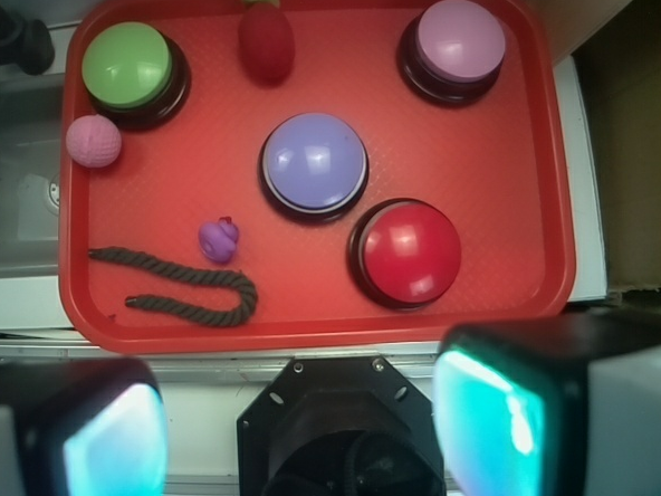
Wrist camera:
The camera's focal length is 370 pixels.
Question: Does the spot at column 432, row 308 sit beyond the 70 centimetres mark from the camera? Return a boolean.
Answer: False

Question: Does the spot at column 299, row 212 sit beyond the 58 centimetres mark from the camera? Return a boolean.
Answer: False

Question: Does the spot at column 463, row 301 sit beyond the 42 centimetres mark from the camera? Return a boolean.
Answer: False

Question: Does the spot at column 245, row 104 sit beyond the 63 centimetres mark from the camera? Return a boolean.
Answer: False

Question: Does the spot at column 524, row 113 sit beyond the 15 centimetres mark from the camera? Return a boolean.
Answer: True

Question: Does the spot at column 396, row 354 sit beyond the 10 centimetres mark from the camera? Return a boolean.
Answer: True

